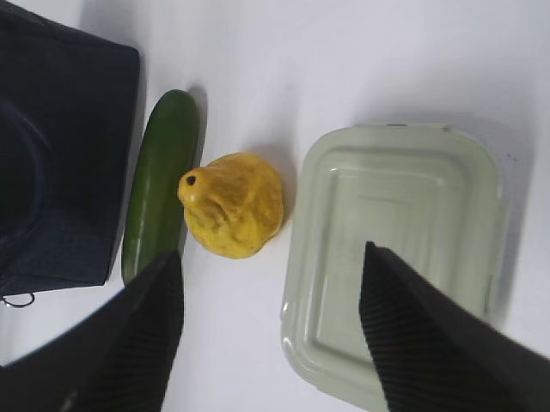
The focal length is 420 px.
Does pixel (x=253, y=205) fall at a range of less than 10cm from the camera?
Nope.
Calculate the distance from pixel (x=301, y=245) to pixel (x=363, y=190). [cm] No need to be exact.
5cm.
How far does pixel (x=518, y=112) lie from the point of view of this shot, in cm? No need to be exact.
23cm.
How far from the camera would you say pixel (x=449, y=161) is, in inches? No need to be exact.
8in.
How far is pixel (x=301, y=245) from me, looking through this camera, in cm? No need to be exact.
24cm.
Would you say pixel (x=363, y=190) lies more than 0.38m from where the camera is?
Nope.
